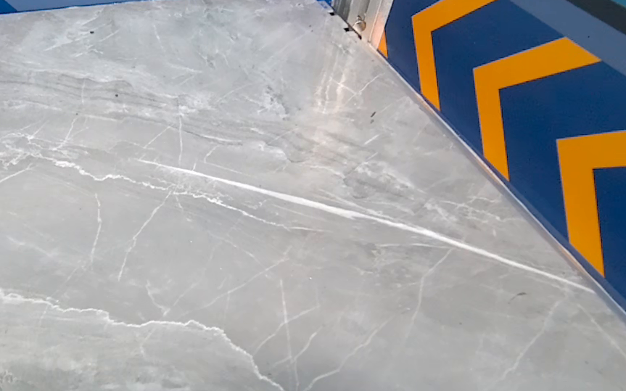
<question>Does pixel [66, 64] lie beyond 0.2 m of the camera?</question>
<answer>Yes.</answer>
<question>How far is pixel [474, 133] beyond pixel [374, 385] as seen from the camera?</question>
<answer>0.216 m.</answer>
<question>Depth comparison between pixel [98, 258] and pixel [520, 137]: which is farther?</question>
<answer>Pixel [520, 137].</answer>
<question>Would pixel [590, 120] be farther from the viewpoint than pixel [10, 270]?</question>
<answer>Yes.</answer>
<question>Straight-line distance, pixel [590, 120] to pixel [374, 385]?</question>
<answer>0.222 m.</answer>
